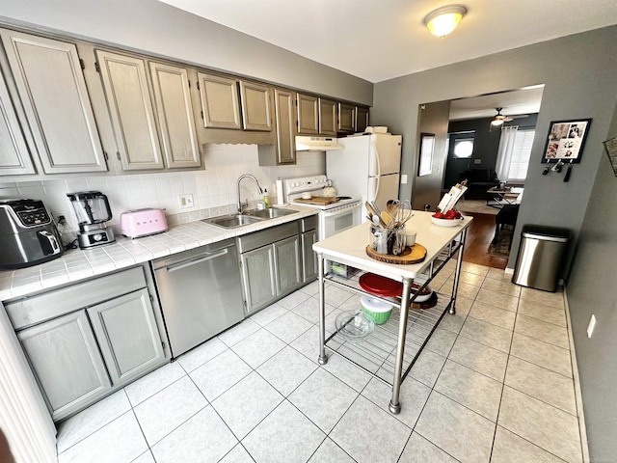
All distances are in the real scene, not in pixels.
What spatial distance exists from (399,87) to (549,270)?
2761 mm

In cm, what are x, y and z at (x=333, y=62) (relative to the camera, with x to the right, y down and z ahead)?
(27, -186, 273)

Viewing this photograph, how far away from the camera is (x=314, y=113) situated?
114 inches

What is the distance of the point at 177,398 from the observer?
1596 millimetres

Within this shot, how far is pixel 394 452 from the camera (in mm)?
1256

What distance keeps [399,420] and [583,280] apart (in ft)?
6.33

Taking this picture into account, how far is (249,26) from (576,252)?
12.1 ft

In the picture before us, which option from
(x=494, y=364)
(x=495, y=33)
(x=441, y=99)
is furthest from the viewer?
(x=441, y=99)

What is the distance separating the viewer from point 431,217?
2051 mm

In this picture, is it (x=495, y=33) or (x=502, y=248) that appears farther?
(x=502, y=248)

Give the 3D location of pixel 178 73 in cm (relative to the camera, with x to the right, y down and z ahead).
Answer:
(-94, -115, 180)

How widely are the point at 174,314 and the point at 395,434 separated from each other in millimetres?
1589

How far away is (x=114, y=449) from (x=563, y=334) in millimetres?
3216

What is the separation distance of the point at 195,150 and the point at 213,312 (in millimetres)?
1308

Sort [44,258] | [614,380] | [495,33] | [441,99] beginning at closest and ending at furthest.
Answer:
[614,380], [44,258], [495,33], [441,99]

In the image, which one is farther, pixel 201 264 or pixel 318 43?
pixel 318 43

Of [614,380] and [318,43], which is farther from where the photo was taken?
[318,43]

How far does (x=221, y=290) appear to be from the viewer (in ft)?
6.70

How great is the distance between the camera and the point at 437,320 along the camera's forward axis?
2145 mm

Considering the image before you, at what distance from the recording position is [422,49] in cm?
246

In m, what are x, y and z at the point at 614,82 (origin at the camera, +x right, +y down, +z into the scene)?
(2.66, -1.29, 2.15)

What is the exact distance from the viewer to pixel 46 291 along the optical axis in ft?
4.23

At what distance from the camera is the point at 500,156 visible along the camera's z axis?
7.93 metres
